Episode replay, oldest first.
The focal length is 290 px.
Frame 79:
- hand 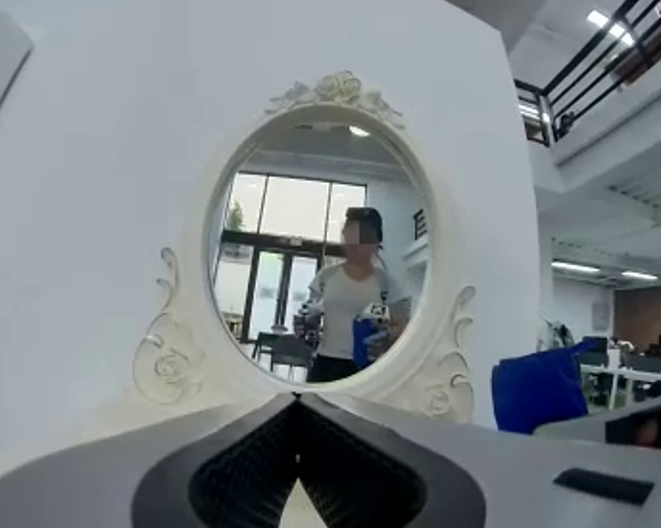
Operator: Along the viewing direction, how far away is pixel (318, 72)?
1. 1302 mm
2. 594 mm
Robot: 2
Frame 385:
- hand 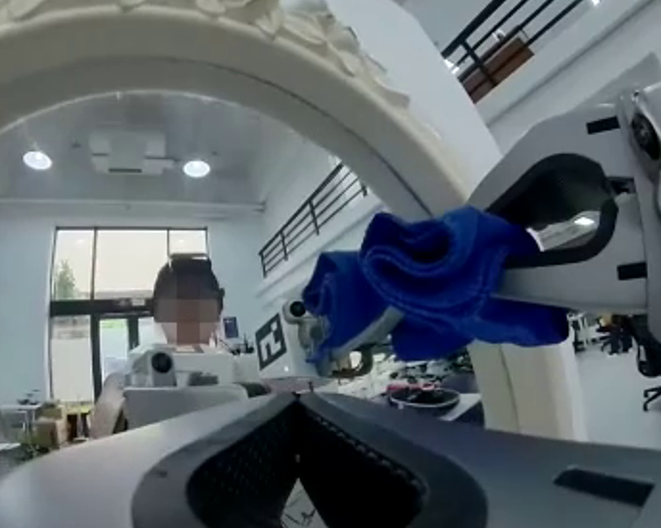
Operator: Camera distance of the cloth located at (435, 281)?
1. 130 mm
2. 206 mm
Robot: 1
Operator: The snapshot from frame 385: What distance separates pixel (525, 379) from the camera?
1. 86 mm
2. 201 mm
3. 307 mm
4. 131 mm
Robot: 2
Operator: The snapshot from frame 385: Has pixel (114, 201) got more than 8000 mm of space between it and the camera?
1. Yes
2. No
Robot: 2
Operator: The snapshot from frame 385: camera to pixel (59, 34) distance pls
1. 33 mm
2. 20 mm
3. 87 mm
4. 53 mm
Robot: 3
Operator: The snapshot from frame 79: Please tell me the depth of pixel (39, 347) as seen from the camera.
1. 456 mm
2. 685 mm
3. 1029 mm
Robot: 1
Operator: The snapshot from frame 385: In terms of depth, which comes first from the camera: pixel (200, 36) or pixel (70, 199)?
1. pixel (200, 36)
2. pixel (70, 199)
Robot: 1
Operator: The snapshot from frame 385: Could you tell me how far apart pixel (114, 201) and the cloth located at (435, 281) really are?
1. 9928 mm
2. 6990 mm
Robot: 2
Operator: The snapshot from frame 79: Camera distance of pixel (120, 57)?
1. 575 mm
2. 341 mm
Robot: 1
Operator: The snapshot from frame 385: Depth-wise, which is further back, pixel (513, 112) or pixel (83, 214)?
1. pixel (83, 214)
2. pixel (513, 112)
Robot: 1
